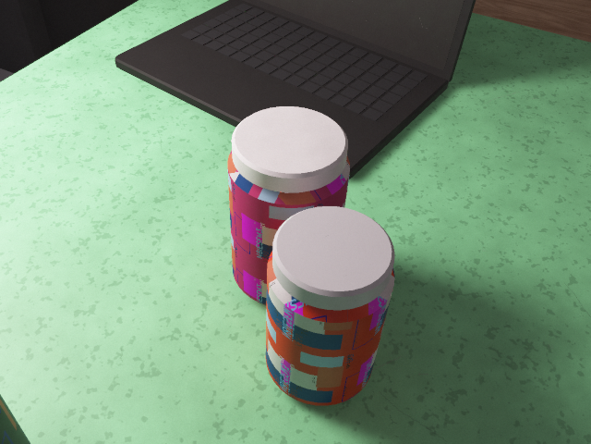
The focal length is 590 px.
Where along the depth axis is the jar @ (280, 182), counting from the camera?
34.1 centimetres

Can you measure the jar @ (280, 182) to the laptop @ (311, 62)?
34.7 centimetres

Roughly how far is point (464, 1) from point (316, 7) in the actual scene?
18.1 centimetres

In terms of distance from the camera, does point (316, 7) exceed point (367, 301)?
yep

